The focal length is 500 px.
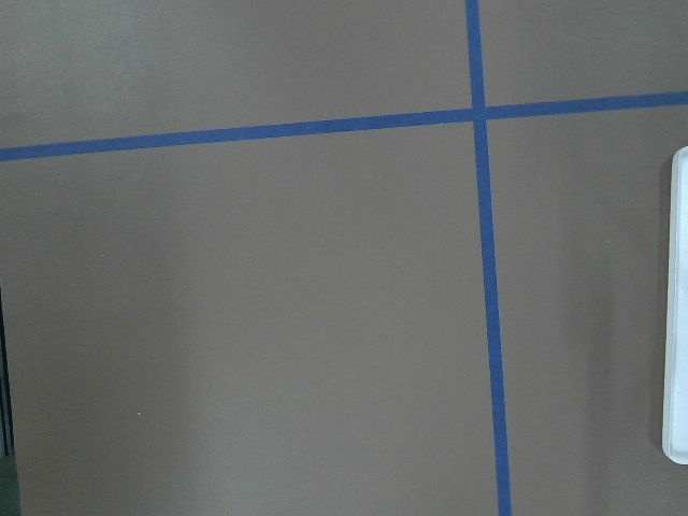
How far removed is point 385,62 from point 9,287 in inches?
13.97

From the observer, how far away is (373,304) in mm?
396

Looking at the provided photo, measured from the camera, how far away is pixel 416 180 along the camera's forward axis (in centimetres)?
39.1

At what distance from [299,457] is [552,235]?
0.265 meters

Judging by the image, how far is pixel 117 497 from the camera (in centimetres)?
41.0

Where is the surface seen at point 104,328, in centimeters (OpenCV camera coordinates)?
(-19.5, 5.5, 40.7)

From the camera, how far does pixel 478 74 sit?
38.6 centimetres

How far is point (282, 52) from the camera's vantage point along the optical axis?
0.393 meters

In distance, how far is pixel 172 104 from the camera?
1.308 ft

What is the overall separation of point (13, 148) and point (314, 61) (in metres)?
0.255

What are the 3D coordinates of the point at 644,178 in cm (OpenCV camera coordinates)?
(23.0, -6.3, 38.2)

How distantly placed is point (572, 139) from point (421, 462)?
0.914 feet

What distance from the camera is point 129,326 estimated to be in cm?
40.6

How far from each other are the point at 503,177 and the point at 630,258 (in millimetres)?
115

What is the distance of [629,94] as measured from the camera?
381 mm

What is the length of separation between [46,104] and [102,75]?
0.171ft

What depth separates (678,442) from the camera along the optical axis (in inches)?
15.09

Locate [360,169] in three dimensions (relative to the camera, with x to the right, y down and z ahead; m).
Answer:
(0.013, -0.072, 0.393)
